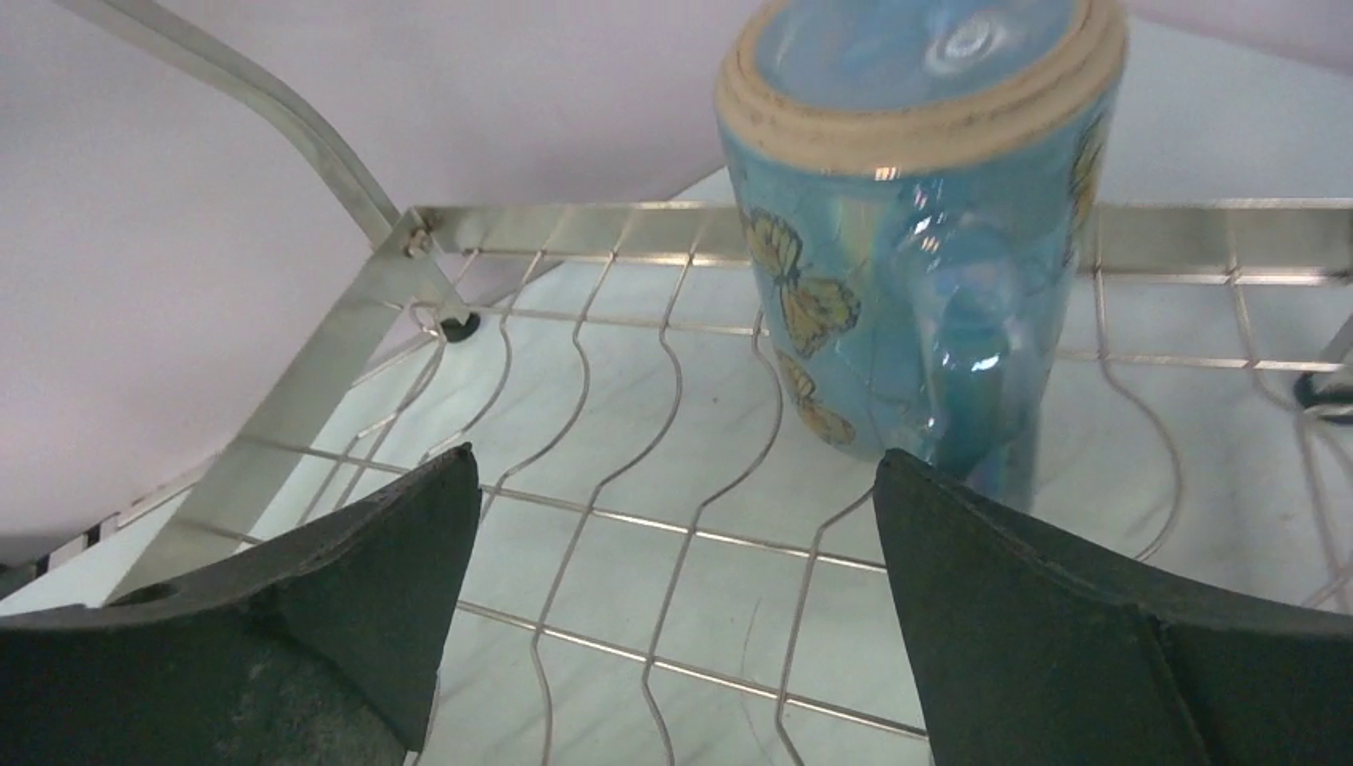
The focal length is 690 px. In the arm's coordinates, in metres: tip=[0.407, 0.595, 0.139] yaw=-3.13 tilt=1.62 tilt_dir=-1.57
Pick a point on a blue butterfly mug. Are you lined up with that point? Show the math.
Blue butterfly mug: at (913, 110)
Spot straight below the gripper: (745, 608)
Offset right in the picture ≈ 0.058 m
Offset up in the picture ≈ 0.037 m
Picture right, in the arm's axes = (cos(yaw), sin(yaw)) = (cos(-3.13), sin(-3.13)) = (-1.000, -0.012)
Picture up, in the arm's axes = (-sin(yaw), cos(yaw)) = (0.012, -1.000)
Move = offset right × picture right + offset up × picture up = 0.058 × (-1.000, -0.012) + 0.037 × (0.012, -1.000) = (-0.058, -0.038) m
Goal = tip + move = (0.407, 0.595) + (-0.058, -0.038) = (0.349, 0.557) m
Distance to move = √((-0.058)² + (-0.038)²) = 0.069 m
Lined up (within 0.02 m)? 0.069 ≥ 0.02, so no
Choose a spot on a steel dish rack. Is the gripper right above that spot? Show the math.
Steel dish rack: at (674, 631)
Spot straight below the gripper: (745, 608)
Offset right in the picture ≈ -0.023 m
Offset up in the picture ≈ -0.003 m
Picture right, in the arm's axes = (cos(yaw), sin(yaw)) = (cos(-3.13), sin(-3.13)) = (-1.000, -0.012)
Picture up, in the arm's axes = (-sin(yaw), cos(yaw)) = (0.012, -1.000)
Move = offset right × picture right + offset up × picture up = -0.023 × (-1.000, -0.012) + (-0.003) × (0.012, -1.000) = (0.023, 0.003) m
Goal = tip + move = (0.407, 0.595) + (0.023, 0.003) = (0.430, 0.598) m
Distance to move = √(0.023² + 0.003²) = 0.023 m
Lined up (within 0.02 m)? 0.023 ≥ 0.02, so no
